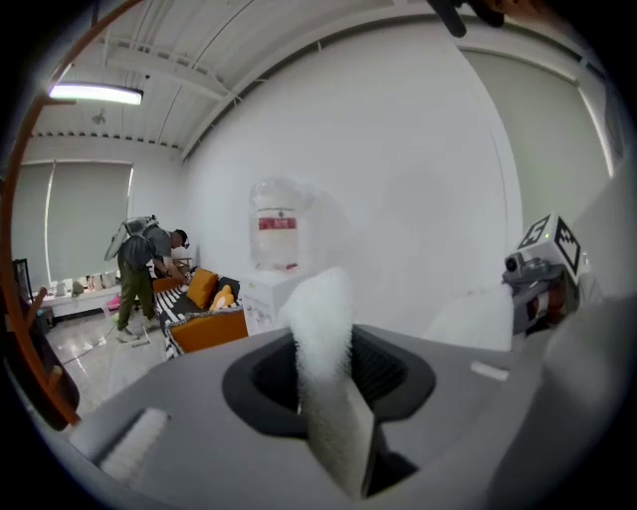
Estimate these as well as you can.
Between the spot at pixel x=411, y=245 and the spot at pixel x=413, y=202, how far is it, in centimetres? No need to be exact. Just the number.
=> 19
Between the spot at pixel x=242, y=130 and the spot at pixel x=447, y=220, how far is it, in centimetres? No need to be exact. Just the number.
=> 183
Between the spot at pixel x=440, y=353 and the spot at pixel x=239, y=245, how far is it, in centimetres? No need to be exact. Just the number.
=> 144
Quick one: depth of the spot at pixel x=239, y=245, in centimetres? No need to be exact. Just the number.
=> 124
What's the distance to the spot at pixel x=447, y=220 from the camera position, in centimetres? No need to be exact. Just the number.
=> 51
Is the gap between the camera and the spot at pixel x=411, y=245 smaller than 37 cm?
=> no
